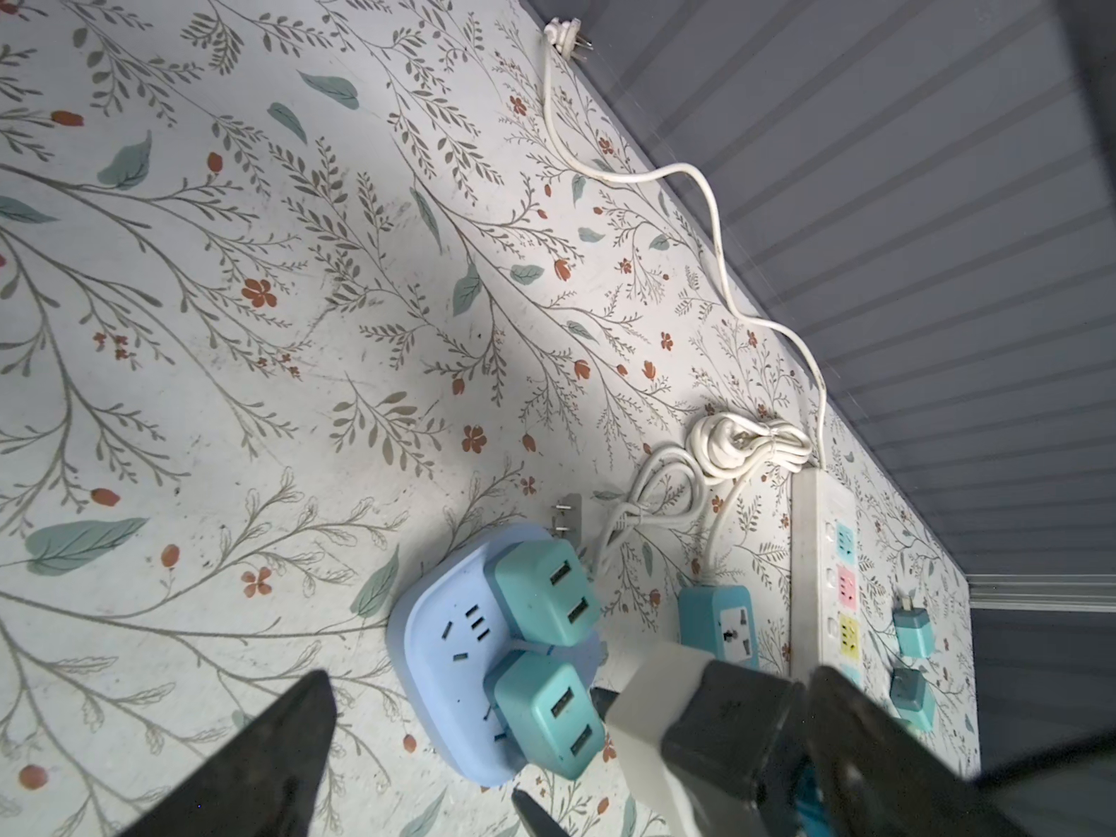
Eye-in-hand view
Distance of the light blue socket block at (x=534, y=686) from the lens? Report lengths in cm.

about 20.1 centimeters

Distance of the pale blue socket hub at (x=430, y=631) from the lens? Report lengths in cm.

about 21.9 centimeters

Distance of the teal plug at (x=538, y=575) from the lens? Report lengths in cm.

about 20.9 centimeters

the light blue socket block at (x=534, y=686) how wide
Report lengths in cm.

about 3.8 centimeters

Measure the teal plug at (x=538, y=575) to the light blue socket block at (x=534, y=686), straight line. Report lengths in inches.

about 1.7 inches

